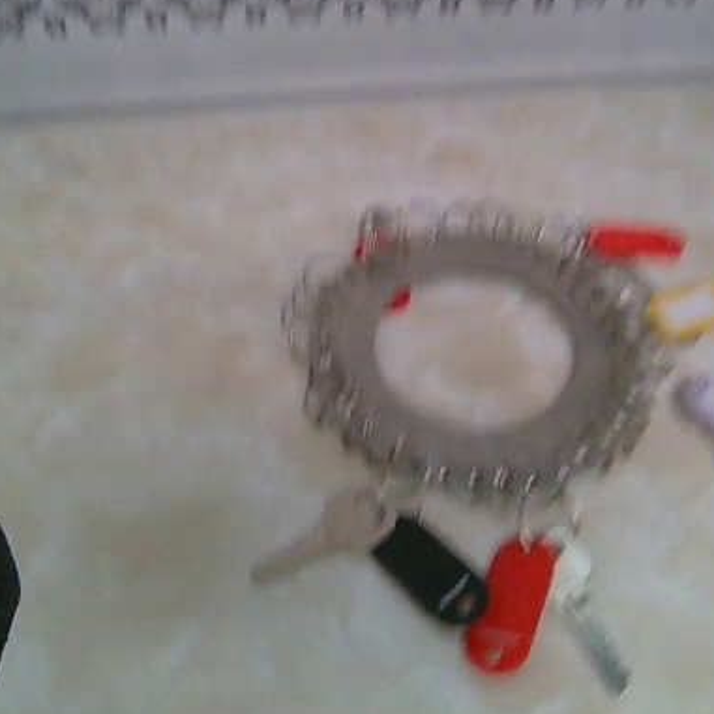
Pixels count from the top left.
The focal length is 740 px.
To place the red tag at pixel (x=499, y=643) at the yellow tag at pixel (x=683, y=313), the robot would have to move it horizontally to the right in the image.
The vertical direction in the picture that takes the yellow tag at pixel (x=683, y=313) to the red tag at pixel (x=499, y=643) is down.
